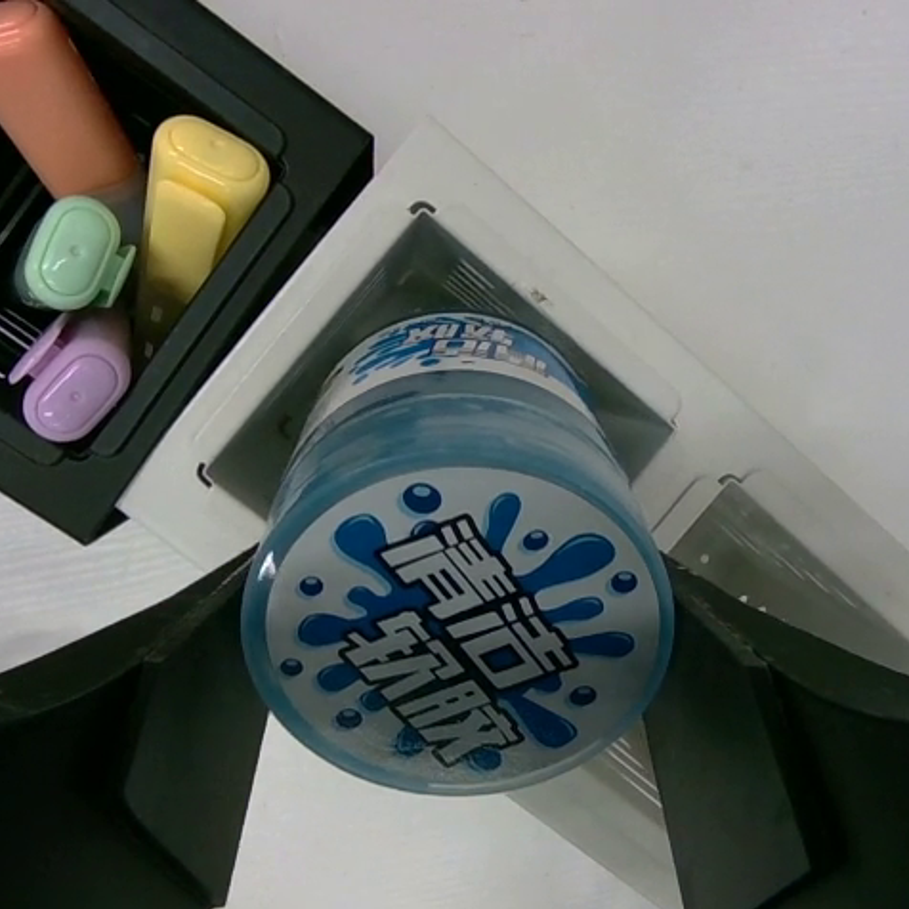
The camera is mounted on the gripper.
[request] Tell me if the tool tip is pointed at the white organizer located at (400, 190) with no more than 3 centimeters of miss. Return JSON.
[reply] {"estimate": false}
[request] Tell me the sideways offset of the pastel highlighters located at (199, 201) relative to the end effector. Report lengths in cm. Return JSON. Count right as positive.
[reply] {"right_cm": -5.2}
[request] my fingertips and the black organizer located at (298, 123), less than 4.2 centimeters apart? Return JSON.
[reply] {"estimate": false}
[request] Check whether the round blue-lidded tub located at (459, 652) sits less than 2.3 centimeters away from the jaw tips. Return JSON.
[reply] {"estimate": false}
